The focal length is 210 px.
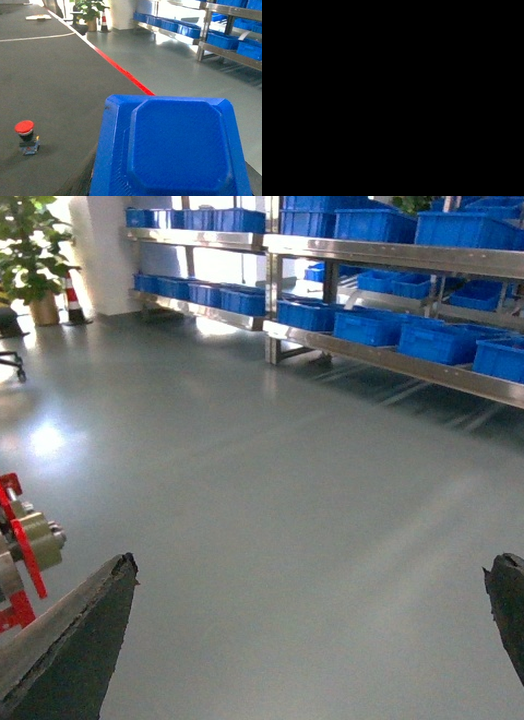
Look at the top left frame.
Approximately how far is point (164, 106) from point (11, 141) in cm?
57.3

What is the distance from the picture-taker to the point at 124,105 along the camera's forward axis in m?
0.070

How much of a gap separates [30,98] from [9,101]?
0.062m

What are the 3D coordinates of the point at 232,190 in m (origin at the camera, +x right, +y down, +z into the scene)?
(0.030, 0.028, 0.059)

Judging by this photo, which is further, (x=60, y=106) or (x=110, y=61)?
(x=110, y=61)

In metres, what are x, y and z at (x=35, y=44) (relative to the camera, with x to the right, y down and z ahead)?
(-0.566, -0.319, 1.243)

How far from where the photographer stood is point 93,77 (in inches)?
34.61

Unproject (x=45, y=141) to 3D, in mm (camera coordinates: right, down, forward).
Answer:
(-217, 112, 535)

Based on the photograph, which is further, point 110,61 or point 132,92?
point 110,61

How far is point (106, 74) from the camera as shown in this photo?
3.013 ft

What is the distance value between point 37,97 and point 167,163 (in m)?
0.753

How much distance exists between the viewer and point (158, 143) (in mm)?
63

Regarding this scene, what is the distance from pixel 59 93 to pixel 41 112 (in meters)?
0.129

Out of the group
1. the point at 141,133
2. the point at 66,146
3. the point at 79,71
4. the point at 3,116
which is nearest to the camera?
the point at 141,133

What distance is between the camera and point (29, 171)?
1.504ft

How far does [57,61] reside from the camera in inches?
40.71

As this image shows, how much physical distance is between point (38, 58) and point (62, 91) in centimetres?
39.2

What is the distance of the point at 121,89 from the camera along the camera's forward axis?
80.3cm

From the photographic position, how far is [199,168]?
0.199ft

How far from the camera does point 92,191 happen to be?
2.49 inches

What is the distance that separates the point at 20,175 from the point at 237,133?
1.617 feet

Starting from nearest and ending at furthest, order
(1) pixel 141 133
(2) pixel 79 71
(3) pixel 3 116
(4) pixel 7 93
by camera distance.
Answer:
(1) pixel 141 133, (3) pixel 3 116, (4) pixel 7 93, (2) pixel 79 71

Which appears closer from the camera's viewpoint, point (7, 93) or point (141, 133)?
point (141, 133)
